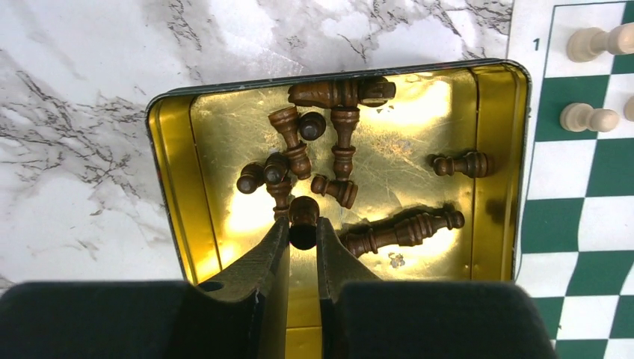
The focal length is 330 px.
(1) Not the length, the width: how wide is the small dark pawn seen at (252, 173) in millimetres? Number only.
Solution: 14
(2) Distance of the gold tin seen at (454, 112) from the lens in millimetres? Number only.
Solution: 189
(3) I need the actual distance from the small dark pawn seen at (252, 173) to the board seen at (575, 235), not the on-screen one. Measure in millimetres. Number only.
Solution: 212
